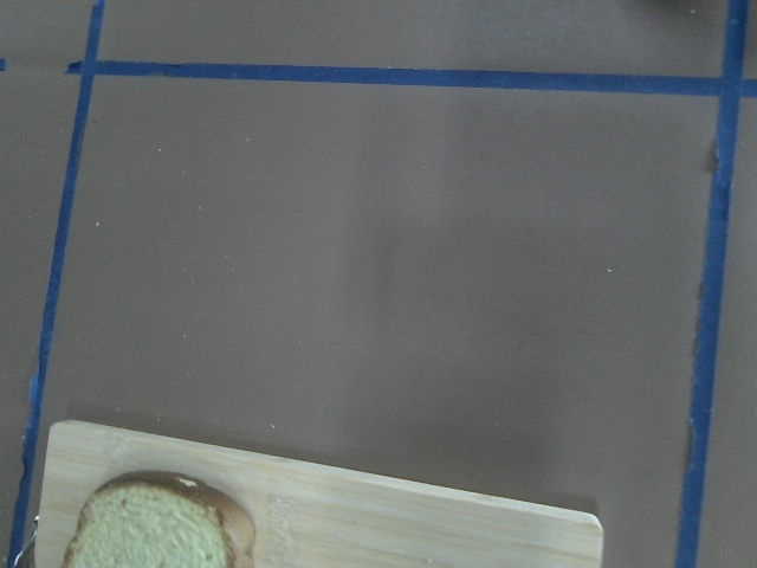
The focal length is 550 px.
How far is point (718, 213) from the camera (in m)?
0.29
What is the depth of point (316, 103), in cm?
34.2
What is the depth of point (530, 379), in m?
0.30
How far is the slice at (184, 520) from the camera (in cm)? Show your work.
Actual size ≈ 10.3 cm
Edges: (78, 520), (251, 520)
Size in pixels = 251 - 78 = 173 px
Depth = focal length × actual size / size in pixels = 550 × 10.3 / 173 = 32.7 cm
